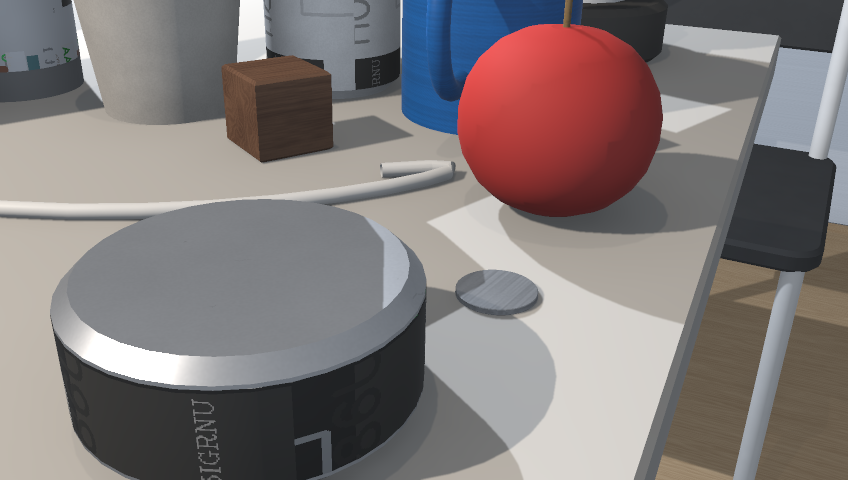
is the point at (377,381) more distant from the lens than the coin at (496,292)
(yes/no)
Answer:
No
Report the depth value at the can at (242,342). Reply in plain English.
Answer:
The camera's distance to the can at (242,342) comes out to 0.168 m.
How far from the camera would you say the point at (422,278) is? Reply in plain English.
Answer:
The point at (422,278) appears at a camera distance of 0.200 m.
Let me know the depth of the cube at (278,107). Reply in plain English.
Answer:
From the lens, the cube at (278,107) is about 0.348 m away.
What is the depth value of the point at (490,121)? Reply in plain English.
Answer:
The camera's distance to the point at (490,121) comes out to 0.282 m.
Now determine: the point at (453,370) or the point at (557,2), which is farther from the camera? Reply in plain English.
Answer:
Between the point at (453,370) and the point at (557,2), the object deeper in the scene is the point at (557,2).
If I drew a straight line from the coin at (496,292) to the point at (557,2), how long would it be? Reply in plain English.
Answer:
The coin at (496,292) and the point at (557,2) sit about 0.171 m from each other.
